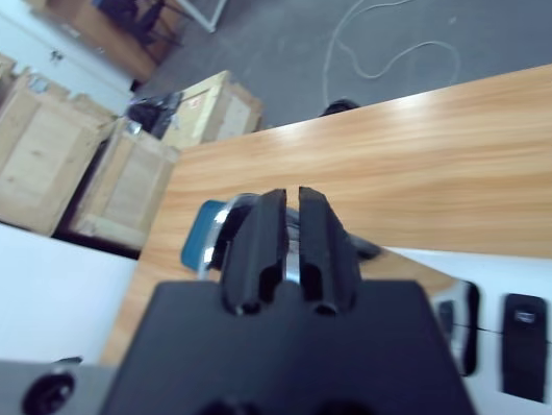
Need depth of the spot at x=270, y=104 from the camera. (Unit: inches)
About 85.7 in

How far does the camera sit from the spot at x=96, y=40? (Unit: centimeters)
About 356.3 cm

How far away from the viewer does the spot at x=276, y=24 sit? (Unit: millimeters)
About 2563 mm

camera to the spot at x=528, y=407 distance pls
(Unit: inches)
About 5.4 in

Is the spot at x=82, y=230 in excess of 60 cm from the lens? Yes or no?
Yes

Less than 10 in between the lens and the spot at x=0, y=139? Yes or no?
No

